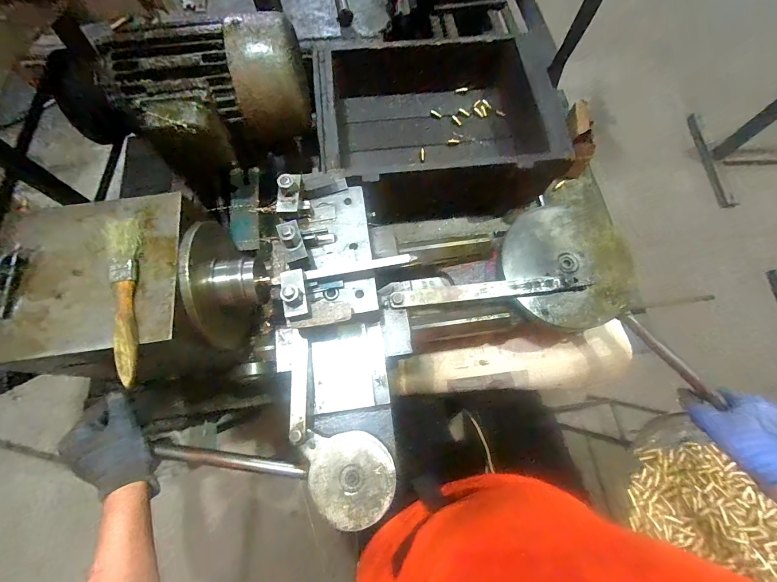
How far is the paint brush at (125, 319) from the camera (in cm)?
29.5
